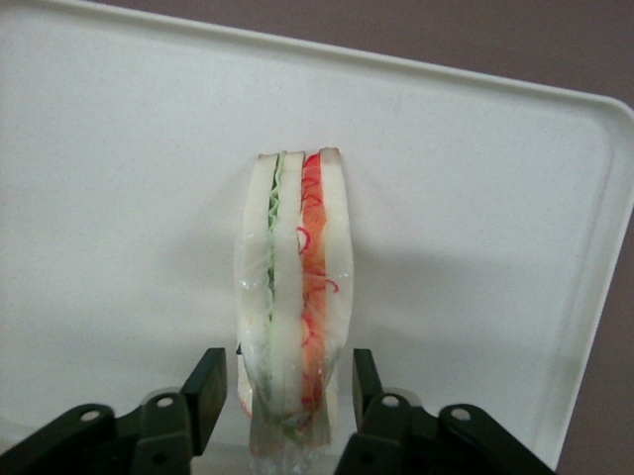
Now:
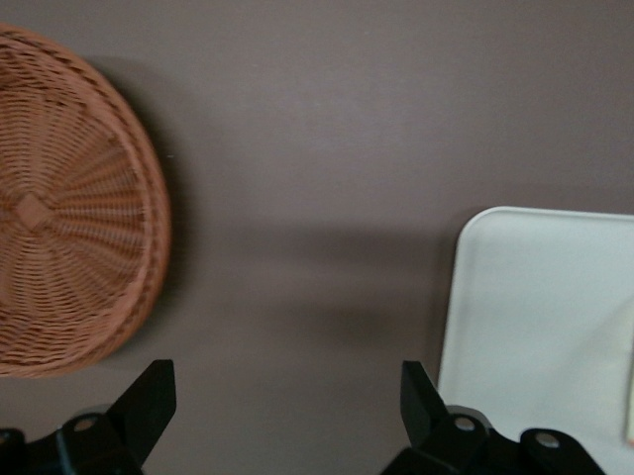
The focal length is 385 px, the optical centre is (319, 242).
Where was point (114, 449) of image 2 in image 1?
on the gripper
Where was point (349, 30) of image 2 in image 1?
out of view
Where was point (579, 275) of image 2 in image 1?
[165, 127]
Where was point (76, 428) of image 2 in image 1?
on the gripper
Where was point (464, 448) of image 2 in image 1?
on the gripper
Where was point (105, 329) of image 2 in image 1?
out of view
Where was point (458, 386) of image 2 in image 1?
[2, 302]
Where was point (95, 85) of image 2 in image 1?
out of view
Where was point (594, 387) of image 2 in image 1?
[203, 303]
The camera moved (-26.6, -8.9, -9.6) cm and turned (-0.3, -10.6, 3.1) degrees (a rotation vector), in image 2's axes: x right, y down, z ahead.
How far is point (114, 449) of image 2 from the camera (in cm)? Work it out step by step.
Same point in image 1: it moves with the camera, so can't triangulate
Depth ≈ 9.0 cm
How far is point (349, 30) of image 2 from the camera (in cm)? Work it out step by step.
Same point in image 1: out of view, so can't triangulate
Depth ≈ 30.9 cm
